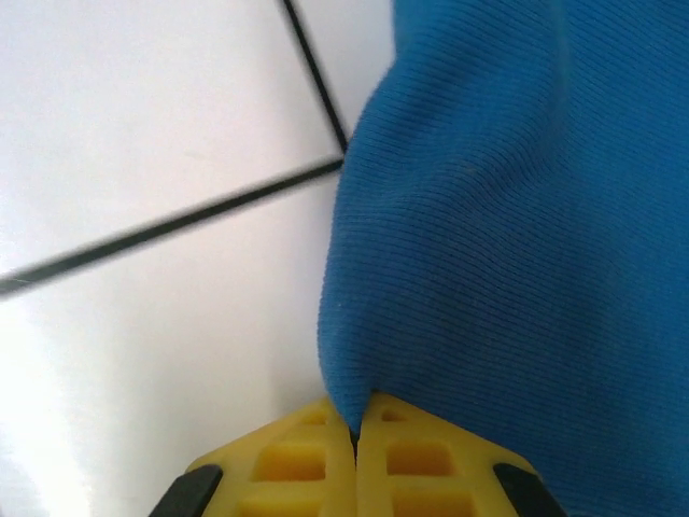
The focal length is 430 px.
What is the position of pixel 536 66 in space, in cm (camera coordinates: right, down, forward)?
(4.8, -4.9, 10.6)

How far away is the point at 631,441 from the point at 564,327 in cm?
3.9

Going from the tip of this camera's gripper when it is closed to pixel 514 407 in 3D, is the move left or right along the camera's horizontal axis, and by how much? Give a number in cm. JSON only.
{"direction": "right", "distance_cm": 4.1}

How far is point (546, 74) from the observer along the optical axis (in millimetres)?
107

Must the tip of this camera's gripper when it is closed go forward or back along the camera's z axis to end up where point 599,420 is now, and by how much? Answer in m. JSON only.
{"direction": "forward", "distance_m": 0.022}

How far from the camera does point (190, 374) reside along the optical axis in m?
0.095

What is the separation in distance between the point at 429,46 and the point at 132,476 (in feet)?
0.383

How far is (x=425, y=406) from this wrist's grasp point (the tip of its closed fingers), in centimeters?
1.8

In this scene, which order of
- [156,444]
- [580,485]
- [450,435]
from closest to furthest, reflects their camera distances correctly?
[450,435] < [156,444] < [580,485]

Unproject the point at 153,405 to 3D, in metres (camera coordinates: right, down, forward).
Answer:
(-0.042, 0.031, 0.093)

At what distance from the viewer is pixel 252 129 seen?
100 mm

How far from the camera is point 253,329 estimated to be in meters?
0.099

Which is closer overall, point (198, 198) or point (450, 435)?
point (450, 435)

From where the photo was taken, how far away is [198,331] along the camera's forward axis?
0.314 ft

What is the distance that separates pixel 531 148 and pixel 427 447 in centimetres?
7.8

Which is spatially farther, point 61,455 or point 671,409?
point 671,409

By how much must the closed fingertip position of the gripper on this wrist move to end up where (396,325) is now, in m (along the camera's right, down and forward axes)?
(0.010, -0.021, 0.001)

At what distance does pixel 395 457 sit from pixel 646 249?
0.102 metres

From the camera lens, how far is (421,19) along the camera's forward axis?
0.101m

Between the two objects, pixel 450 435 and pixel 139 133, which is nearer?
pixel 450 435

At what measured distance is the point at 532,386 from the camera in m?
0.108

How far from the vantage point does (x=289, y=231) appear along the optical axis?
0.102 m

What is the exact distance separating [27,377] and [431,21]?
0.386 feet

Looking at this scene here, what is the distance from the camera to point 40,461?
0.086 metres

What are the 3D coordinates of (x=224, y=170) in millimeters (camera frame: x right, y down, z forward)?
(-28, -21, 98)

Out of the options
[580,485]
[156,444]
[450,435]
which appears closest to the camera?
[450,435]
